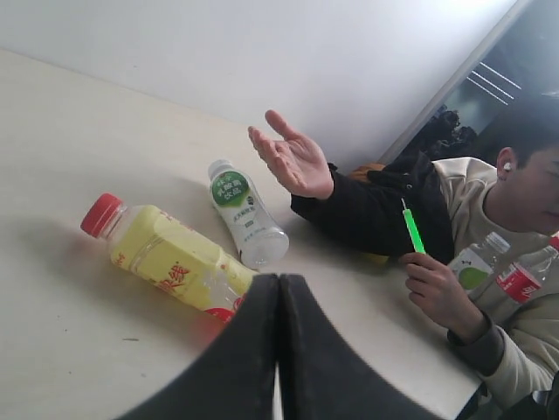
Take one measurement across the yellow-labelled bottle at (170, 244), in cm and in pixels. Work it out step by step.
Actual size ≈ 5.9 cm
Edges: (150, 282), (182, 224)
Apparent size = sqrt((182 - 150)^2 + (282 - 224)^2) = 66 px
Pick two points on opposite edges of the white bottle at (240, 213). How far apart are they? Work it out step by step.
Actual size ≈ 5.4 cm
Edges: (225, 221), (262, 203)
Apparent size = sqrt((262 - 225)^2 + (221 - 203)^2) = 41 px
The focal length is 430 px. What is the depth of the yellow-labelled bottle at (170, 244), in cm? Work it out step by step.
Depth = focal length * actual size / apparent size = 430 * 5.9 / 66 = 38.4 cm
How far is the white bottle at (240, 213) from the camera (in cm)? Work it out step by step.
Depth = focal length * actual size / apparent size = 430 * 5.4 / 41 = 56.6 cm
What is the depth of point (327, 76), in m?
1.093
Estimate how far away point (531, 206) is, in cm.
72.5
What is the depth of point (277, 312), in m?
0.097
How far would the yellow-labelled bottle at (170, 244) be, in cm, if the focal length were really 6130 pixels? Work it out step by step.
Depth = focal length * actual size / apparent size = 6130 * 5.9 / 66 = 548.0 cm
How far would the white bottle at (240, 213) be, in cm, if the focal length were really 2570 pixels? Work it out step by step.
Depth = focal length * actual size / apparent size = 2570 * 5.4 / 41 = 338.5 cm
